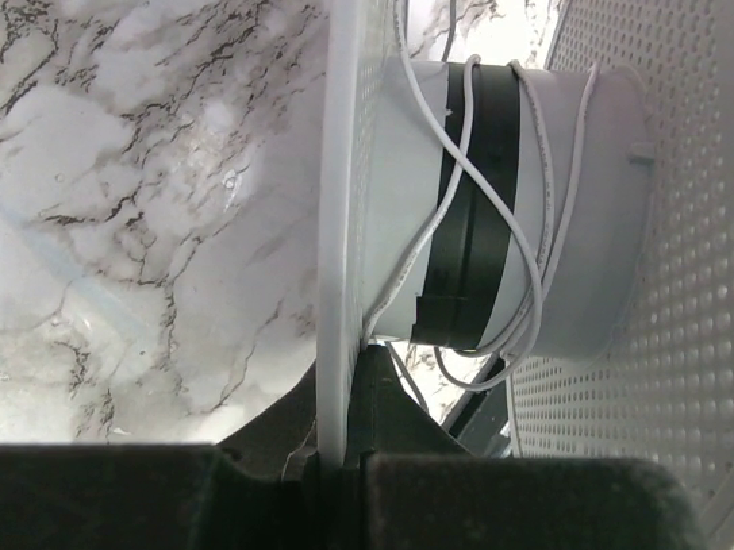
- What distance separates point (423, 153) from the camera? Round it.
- 12 cm
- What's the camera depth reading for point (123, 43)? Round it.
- 17 cm
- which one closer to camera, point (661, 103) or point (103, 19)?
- Point (661, 103)
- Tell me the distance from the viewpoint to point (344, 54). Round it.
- 6 cm
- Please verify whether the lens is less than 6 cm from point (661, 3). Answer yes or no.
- No
